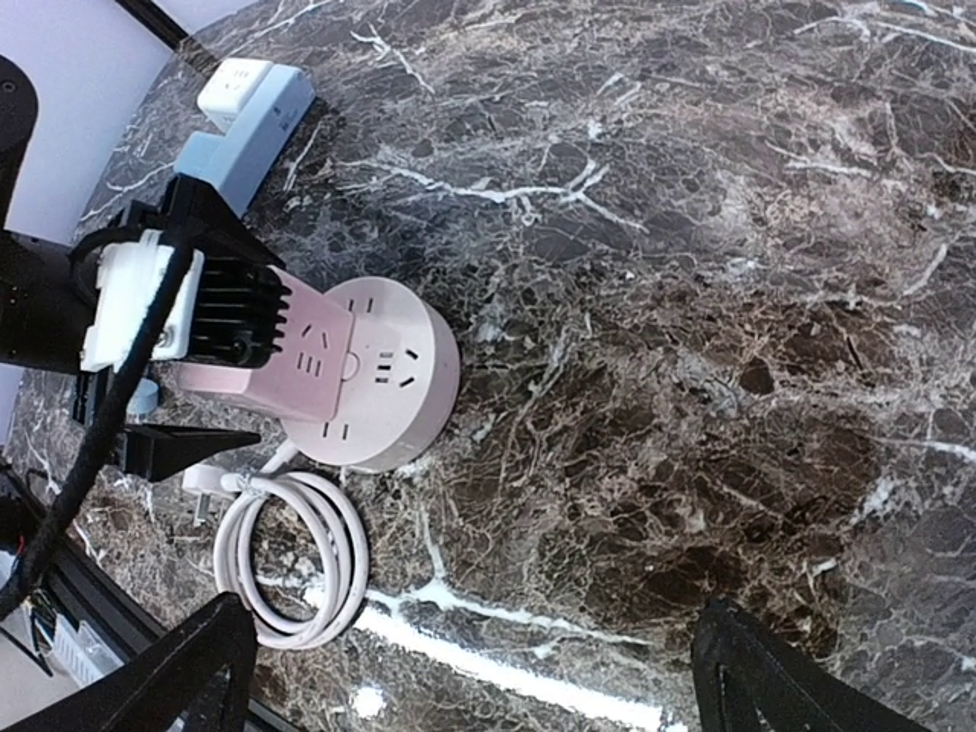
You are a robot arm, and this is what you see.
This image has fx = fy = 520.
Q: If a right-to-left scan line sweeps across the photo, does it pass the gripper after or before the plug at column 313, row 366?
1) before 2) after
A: 1)
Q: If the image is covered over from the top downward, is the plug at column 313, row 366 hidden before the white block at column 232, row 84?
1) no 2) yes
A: 1)
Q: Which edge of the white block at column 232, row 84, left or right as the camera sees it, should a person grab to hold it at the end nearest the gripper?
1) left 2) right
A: 2)
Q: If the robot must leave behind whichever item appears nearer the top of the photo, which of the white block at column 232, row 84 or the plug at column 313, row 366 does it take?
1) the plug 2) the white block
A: 1)
